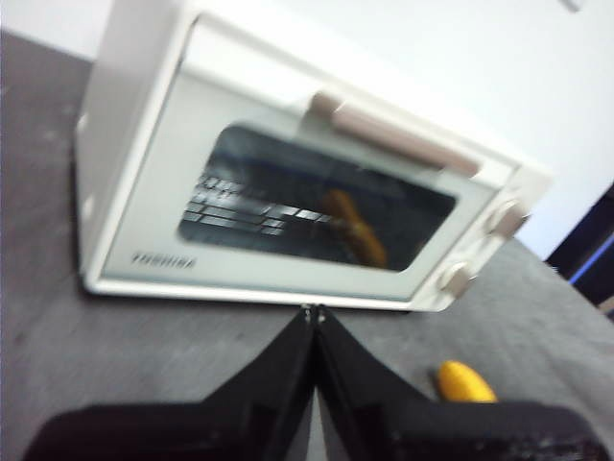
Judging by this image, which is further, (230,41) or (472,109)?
(472,109)

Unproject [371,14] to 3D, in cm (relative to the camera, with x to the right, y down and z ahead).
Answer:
(10.1, -38.1, 77.1)

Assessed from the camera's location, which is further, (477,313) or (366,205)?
(477,313)

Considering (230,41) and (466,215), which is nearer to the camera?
(230,41)

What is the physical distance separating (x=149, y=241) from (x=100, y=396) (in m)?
0.091

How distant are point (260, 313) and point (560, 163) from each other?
1.242 metres

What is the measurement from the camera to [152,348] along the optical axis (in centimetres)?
28.9

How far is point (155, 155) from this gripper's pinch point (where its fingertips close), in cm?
15.5

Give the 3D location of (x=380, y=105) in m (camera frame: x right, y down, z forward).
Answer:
(0.040, -0.077, 0.266)

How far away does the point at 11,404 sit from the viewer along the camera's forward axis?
220mm

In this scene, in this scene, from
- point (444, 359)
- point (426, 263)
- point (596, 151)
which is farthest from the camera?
point (596, 151)

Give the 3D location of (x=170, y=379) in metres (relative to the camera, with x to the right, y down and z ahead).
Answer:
(-0.091, 0.094, 0.277)

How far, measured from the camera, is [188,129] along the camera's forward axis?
23.1 cm

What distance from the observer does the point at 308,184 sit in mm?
294

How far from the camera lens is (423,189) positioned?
0.342 m

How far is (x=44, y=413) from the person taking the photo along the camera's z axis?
224mm

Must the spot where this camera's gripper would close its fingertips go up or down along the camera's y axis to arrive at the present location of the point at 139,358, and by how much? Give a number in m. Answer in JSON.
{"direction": "down", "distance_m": 0.052}

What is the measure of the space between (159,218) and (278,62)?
11.4cm

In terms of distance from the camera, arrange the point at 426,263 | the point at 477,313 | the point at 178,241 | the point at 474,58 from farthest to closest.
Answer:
the point at 474,58, the point at 477,313, the point at 426,263, the point at 178,241

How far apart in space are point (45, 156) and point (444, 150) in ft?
1.149

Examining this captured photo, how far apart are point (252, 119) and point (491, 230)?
0.269 meters

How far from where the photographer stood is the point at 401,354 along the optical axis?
1.401ft

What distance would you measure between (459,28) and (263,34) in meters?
0.775

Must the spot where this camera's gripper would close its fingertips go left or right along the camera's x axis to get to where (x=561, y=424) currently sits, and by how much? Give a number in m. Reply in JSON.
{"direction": "right", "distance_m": 0.029}

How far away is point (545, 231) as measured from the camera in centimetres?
154.0

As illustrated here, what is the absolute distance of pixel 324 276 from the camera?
0.367 metres

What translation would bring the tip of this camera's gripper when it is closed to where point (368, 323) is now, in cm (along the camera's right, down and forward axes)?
(5.5, 6.4, 32.0)
